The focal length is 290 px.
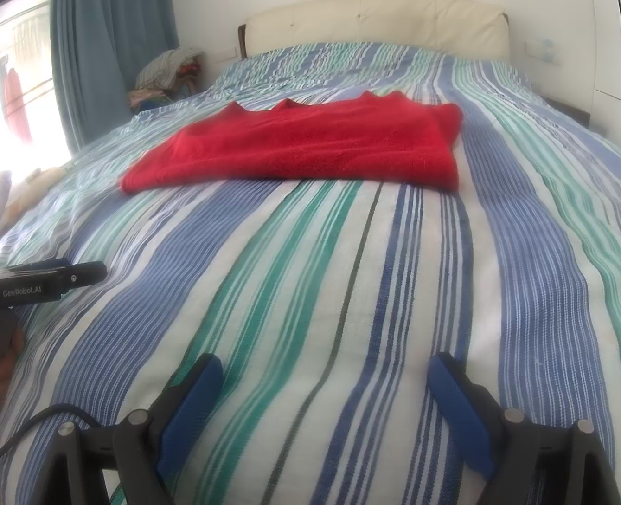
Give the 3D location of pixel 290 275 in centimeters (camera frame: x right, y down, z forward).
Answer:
(-0.9, 1.1, 13.2)

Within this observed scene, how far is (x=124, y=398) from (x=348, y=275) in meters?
0.115

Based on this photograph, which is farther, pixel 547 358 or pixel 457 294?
pixel 457 294

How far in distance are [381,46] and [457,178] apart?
1.466 m

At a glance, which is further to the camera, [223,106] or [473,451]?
[223,106]

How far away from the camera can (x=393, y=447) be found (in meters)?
0.070

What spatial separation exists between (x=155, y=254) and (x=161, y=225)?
3.8 centimetres

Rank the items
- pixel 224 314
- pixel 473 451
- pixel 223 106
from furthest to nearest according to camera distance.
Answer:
pixel 223 106
pixel 224 314
pixel 473 451

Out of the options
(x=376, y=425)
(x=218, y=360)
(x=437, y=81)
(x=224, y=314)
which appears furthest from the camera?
(x=437, y=81)

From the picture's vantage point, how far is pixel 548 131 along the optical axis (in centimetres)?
27.4

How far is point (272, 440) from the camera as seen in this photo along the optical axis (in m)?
0.076

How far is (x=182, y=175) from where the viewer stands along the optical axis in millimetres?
263

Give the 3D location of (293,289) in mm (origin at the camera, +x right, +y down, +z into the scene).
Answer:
(-7, 16, 126)

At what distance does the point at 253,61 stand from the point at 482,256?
1831 mm

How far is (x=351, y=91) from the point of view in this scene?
1.656 feet

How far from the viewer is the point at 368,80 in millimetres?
883

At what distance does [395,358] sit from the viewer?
0.094 meters

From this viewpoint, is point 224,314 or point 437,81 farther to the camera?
point 437,81

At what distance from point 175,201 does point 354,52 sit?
144.3cm

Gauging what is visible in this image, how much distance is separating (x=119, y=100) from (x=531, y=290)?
92.89 inches

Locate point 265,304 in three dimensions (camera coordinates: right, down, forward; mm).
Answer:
(-19, 22, 121)

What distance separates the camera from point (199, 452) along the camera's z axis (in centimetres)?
7.4

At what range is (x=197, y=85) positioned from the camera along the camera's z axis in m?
2.008
